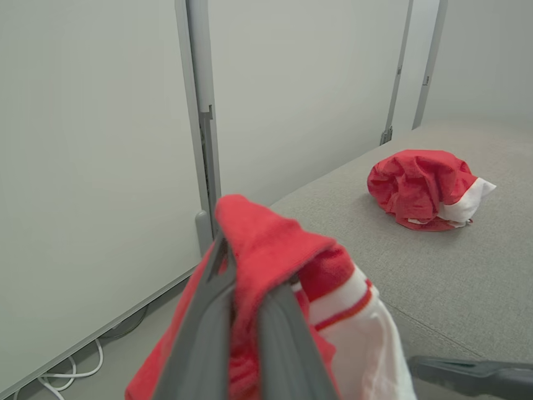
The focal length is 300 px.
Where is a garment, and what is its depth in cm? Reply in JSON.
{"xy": [428, 191], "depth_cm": 42.8}
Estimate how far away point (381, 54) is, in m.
1.145
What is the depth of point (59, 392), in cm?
63.0
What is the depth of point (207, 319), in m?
0.066
